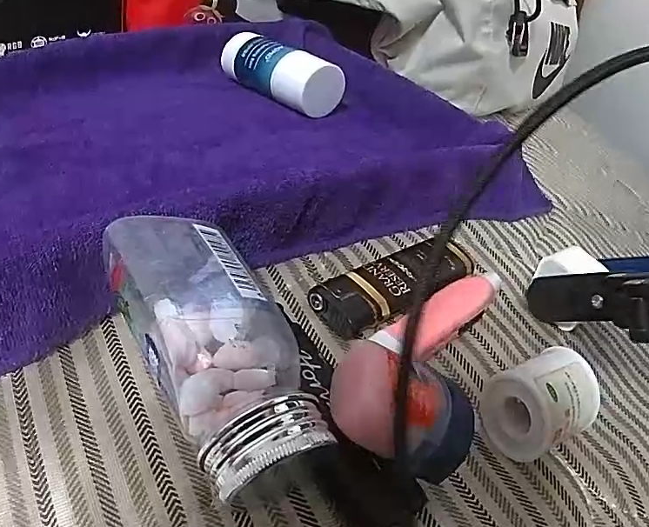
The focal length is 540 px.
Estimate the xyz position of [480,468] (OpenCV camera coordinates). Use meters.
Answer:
(0.050, 0.059, 0.150)

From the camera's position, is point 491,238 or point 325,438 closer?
point 325,438

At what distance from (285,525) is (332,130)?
0.231m

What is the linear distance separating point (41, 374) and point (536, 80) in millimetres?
433

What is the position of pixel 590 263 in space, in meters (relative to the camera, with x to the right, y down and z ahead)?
(0.118, -0.008, 0.219)

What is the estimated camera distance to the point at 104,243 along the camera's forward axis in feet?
0.452

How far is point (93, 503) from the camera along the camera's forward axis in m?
0.113

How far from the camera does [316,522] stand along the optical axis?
124mm

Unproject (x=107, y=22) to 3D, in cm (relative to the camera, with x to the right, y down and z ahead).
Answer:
(-15.1, -20.0, 36.5)

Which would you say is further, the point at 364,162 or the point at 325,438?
the point at 364,162

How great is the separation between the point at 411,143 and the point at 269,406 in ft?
0.748

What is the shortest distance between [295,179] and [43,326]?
0.096 m

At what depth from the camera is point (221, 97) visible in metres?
0.314

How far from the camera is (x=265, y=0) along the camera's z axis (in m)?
0.397

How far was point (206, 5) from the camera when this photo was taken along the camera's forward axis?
0.378 meters

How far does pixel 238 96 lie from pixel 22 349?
225mm

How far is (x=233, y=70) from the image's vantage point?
0.326m

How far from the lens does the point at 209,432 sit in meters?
0.112

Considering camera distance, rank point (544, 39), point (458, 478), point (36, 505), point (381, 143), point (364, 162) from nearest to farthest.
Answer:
point (36, 505) < point (458, 478) < point (364, 162) < point (381, 143) < point (544, 39)

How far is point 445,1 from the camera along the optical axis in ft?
1.157

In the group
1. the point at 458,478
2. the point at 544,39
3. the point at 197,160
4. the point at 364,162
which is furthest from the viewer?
the point at 544,39

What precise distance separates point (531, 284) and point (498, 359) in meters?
0.047

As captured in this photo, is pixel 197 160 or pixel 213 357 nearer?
pixel 213 357
